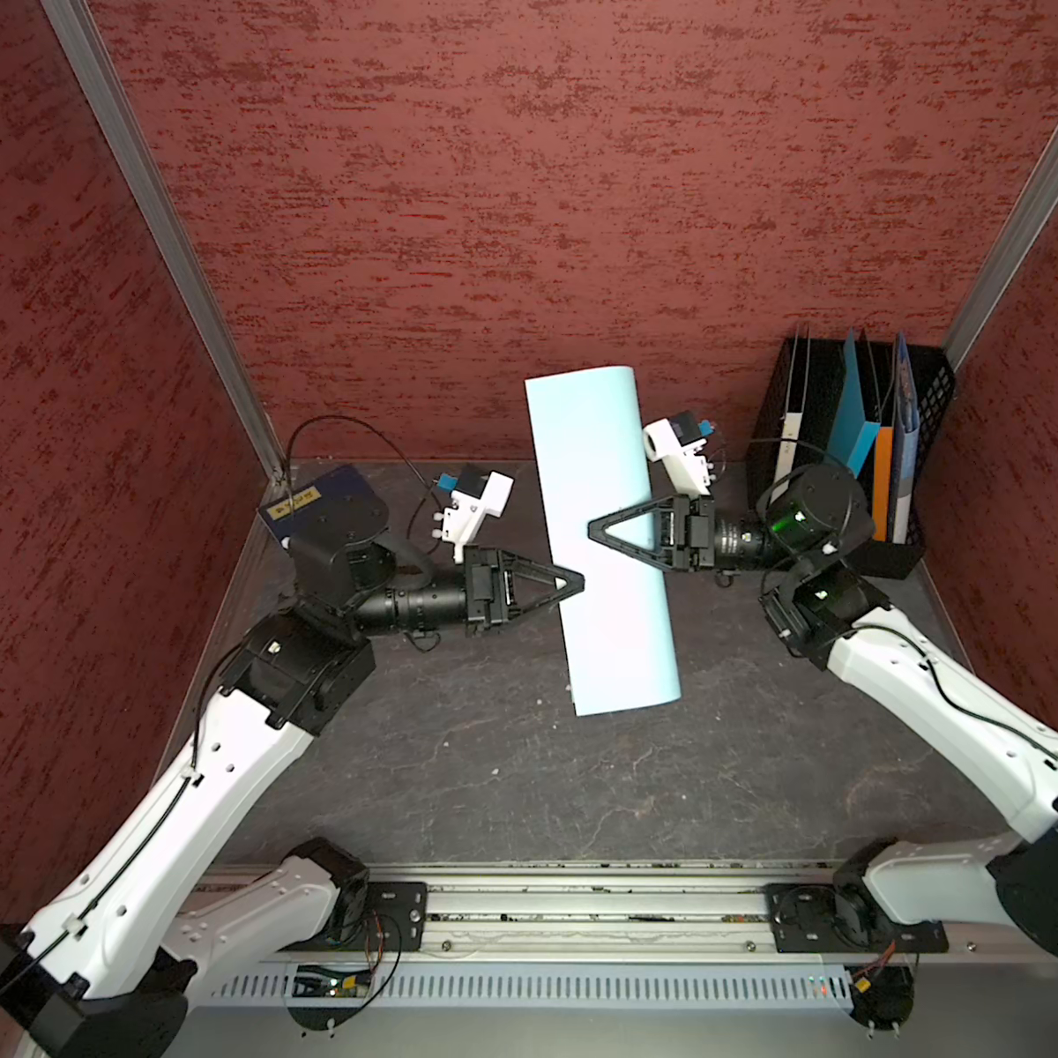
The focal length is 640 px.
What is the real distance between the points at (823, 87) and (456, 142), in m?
0.455
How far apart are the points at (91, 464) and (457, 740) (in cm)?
58.0
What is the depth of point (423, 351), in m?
1.073
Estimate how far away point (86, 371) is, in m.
0.765
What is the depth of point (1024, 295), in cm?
91.6
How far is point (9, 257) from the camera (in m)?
0.657
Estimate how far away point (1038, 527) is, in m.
0.880
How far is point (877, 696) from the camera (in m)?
0.521
